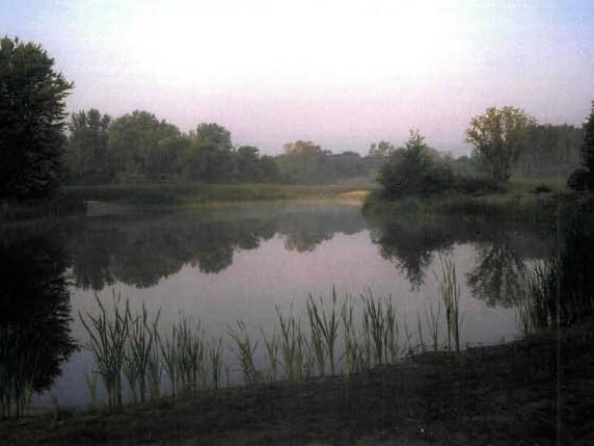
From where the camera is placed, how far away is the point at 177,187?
5930 cm

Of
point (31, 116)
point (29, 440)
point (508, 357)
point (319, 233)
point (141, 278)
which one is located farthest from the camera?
point (31, 116)

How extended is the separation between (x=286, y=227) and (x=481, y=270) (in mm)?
17119

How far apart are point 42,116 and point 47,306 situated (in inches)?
988

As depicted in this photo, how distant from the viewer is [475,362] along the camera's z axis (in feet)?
18.9

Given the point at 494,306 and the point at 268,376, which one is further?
the point at 494,306

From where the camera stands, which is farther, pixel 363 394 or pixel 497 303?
pixel 497 303

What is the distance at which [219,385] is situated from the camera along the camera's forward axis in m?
6.10

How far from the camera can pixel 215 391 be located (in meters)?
5.47

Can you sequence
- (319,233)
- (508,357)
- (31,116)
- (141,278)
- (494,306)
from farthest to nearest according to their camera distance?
(31,116) > (319,233) > (141,278) > (494,306) > (508,357)

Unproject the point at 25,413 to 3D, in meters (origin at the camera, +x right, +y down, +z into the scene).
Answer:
(-2.42, 1.69, 5.25)

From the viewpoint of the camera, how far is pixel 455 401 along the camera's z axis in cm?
455

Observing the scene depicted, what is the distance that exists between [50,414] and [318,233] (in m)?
22.0

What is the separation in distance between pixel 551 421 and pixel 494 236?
18.6 metres

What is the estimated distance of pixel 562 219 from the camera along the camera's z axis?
472 inches

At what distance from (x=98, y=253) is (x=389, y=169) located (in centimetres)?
2718

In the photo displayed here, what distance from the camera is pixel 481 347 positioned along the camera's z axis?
6760mm

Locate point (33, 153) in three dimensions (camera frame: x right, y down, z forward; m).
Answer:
(-14.00, -3.70, 31.33)

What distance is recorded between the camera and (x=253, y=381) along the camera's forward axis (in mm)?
5992

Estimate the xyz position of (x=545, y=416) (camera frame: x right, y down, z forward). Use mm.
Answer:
(1734, 1347, 4111)

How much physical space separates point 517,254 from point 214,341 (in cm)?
1148

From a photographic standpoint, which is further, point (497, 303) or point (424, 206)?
point (424, 206)

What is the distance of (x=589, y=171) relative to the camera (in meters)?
21.2
